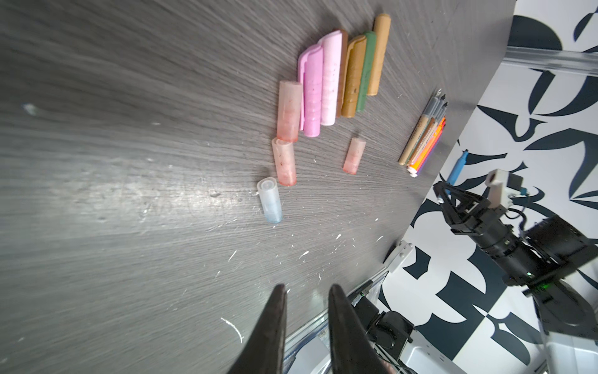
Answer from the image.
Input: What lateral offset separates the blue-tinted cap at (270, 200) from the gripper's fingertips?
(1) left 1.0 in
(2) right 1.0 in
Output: 1
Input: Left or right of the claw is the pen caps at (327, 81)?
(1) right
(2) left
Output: 1
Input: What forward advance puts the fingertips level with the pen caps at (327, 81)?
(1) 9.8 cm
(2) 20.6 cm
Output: 1
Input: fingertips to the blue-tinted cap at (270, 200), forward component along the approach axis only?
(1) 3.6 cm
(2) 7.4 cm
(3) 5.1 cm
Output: 2
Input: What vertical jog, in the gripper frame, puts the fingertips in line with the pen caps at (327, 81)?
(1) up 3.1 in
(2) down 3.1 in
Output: 1
